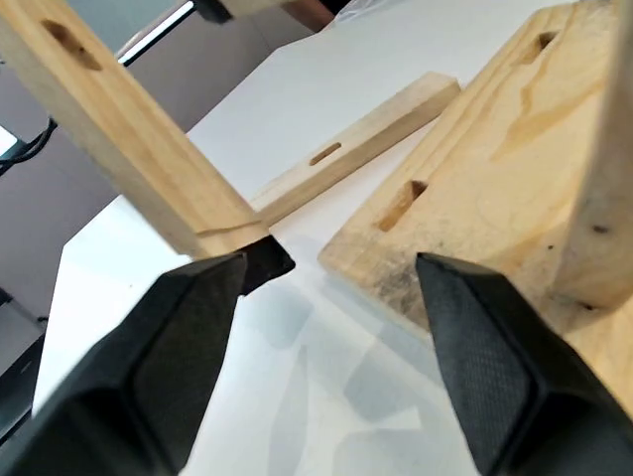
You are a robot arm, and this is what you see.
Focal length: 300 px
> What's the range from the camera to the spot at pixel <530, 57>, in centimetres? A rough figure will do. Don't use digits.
Twenty centimetres.
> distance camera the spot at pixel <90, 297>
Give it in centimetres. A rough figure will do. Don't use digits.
Thirty-eight centimetres.
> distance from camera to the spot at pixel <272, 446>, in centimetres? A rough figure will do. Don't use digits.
Fourteen centimetres.
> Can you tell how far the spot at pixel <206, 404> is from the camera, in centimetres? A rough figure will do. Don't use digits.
Eight centimetres.
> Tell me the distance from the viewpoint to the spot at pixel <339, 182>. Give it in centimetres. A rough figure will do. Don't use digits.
Twenty-six centimetres.
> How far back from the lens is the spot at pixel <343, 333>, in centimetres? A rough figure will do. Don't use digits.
Sixteen centimetres.
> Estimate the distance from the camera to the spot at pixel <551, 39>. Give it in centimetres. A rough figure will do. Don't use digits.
Twenty centimetres.
